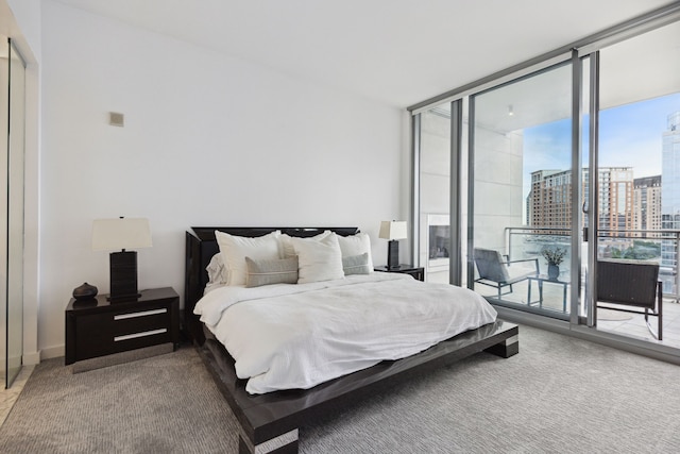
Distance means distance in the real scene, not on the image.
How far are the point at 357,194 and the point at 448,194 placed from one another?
1.26 m

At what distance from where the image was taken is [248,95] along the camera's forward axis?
355 centimetres

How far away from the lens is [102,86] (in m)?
2.82

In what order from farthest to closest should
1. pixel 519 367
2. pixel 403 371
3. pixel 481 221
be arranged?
pixel 481 221
pixel 519 367
pixel 403 371

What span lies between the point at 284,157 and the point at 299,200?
0.52m

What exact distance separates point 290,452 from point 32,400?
173cm

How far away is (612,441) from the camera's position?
166 cm

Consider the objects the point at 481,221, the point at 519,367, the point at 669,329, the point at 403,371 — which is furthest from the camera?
the point at 481,221

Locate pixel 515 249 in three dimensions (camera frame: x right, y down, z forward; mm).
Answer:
(2010, 255, 3729)

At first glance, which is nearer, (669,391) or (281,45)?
(669,391)

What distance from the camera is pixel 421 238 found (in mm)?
4852

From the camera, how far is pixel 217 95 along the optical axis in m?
3.36

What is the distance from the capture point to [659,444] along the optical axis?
164 centimetres

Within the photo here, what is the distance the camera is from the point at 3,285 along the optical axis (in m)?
2.13

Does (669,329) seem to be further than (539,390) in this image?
Yes

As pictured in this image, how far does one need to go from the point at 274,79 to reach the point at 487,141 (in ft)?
8.70

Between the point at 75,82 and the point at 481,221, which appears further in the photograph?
the point at 481,221

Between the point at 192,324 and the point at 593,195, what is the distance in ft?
12.6

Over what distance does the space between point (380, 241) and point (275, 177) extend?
1.84 meters

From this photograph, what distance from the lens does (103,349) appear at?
2428mm

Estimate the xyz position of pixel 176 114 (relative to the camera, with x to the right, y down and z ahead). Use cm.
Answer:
(-157, -108, 314)

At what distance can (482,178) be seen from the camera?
404cm

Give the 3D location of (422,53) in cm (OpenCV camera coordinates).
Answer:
(85, -178, 335)
